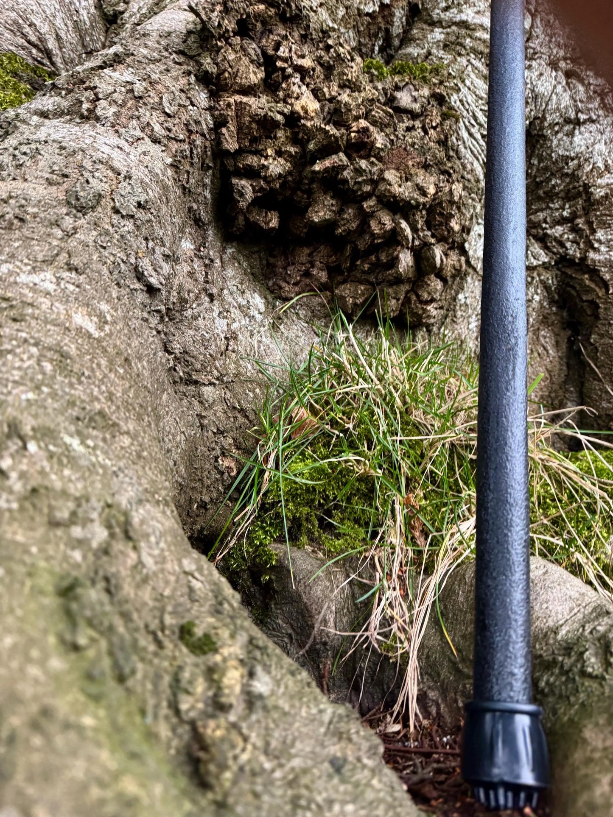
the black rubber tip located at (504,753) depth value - 33 centimeters
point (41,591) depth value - 30 centimeters
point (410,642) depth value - 46 centimeters
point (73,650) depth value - 29 centimeters
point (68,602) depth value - 30 centimeters
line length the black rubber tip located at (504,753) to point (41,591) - 21 centimeters
